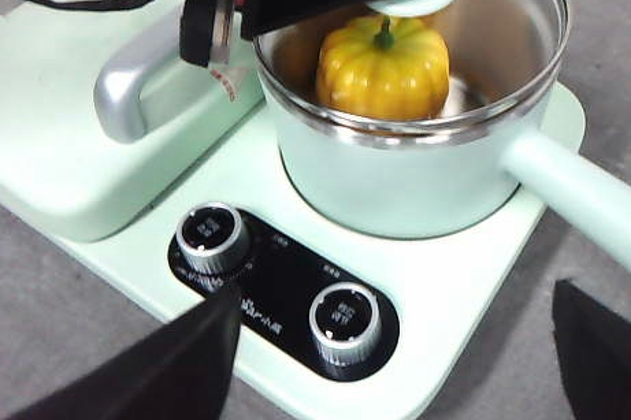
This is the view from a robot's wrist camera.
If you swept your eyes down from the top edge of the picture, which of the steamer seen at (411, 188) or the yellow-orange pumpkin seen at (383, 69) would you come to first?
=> The yellow-orange pumpkin
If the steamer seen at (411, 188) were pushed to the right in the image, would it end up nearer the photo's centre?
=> No
